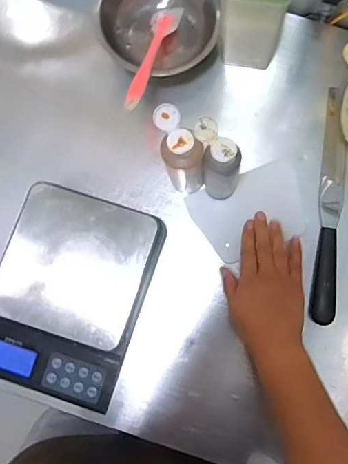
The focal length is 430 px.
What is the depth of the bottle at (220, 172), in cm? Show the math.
Edge pixels: (226, 137), (217, 199)
True size ≈ 7.4 cm
Apparent size = √((226 − 217)² + (199 − 137)²) = 63 px
Distance from the camera = focal length × true size ÷ apparent size = 430 × 7.4 ÷ 63 = 50.5 cm
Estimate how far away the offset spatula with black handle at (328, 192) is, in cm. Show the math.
Edge pixels: (338, 89), (320, 325)
True size ≈ 31.6 cm
Apparent size = √((338 − 320)² + (325 − 89)²) = 237 px
Distance from the camera = focal length × true size ÷ apparent size = 430 × 31.6 ÷ 237 = 57.3 cm
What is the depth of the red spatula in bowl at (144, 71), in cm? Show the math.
Edge pixels: (175, 7), (125, 107)
True size ≈ 14.3 cm
Apparent size = √((175 − 125)² + (107 − 7)²) = 112 px
Distance from the camera = focal length × true size ÷ apparent size = 430 × 14.3 ÷ 112 = 54.9 cm
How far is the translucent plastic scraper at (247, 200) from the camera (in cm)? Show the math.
Edge pixels: (190, 217), (296, 173)
True size ≈ 15.1 cm
Apparent size = √((296 − 190)² + (217 − 173)²) = 115 px
Distance from the camera = focal length × true size ÷ apparent size = 430 × 15.1 ÷ 115 = 56.5 cm
